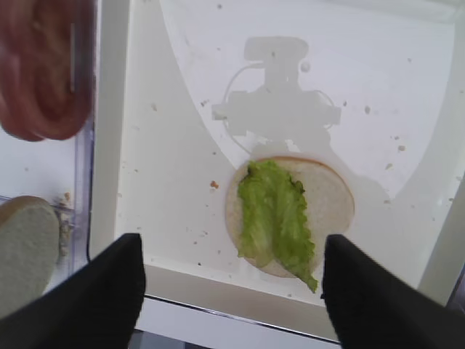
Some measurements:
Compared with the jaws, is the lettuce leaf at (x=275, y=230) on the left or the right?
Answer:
Right!
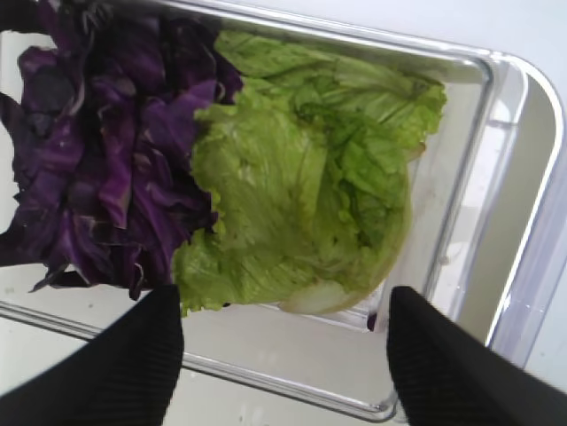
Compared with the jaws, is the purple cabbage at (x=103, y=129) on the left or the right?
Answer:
Left!
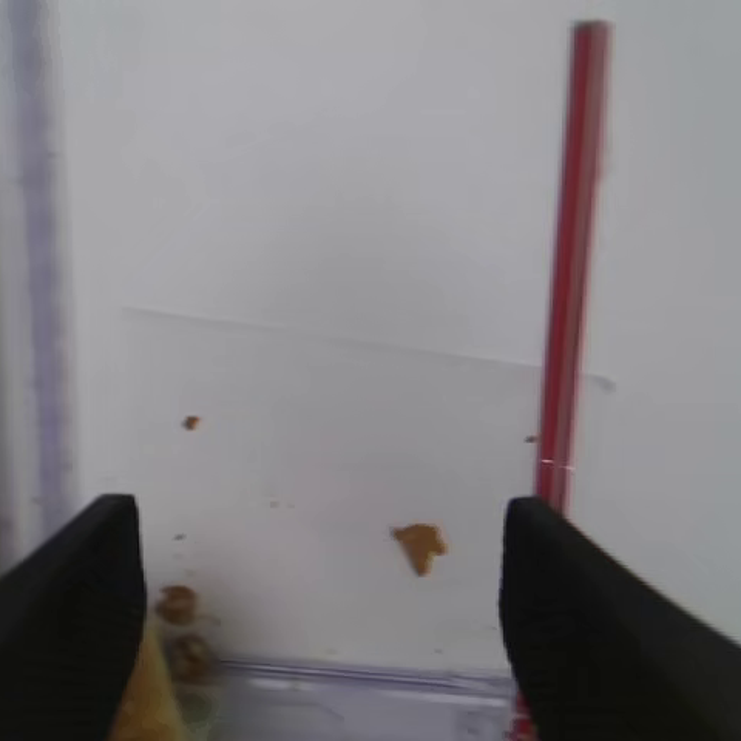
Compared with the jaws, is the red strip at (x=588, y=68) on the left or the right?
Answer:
Right!
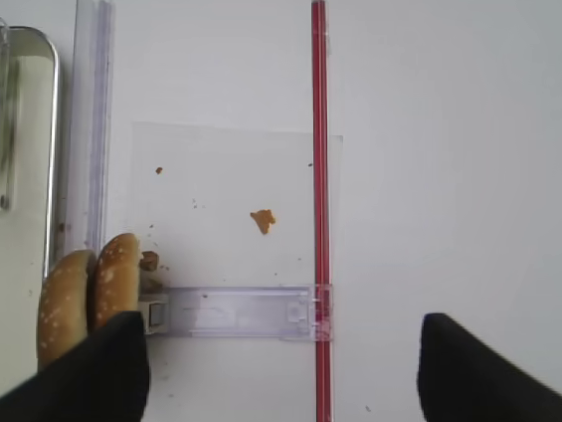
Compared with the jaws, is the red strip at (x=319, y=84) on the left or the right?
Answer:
Right!
